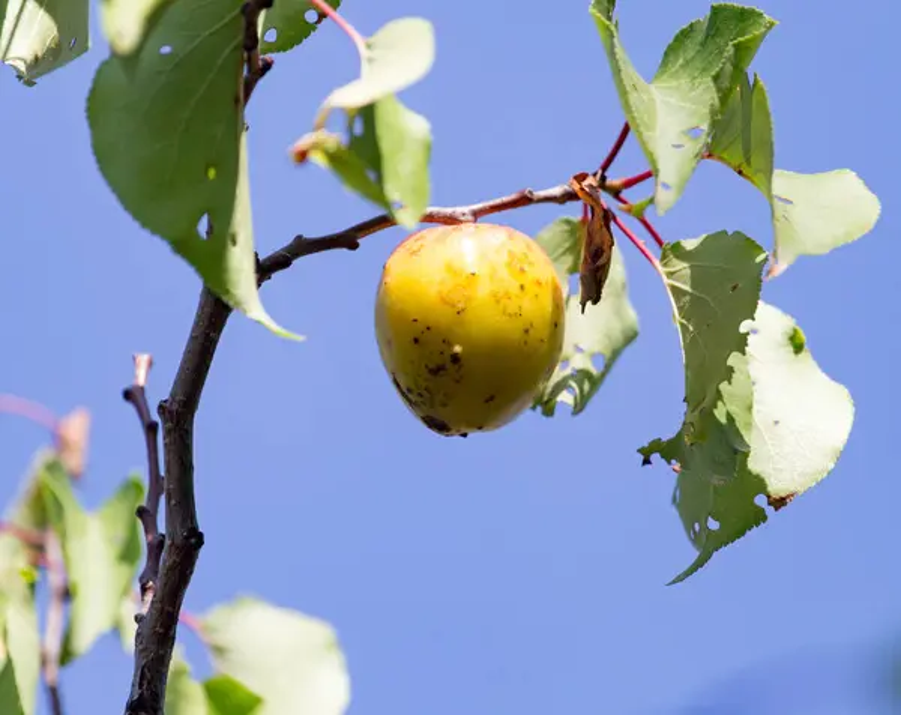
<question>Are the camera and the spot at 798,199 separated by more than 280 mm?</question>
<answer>yes</answer>
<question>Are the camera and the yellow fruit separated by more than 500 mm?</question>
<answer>no</answer>
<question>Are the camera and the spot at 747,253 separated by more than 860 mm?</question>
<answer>no</answer>
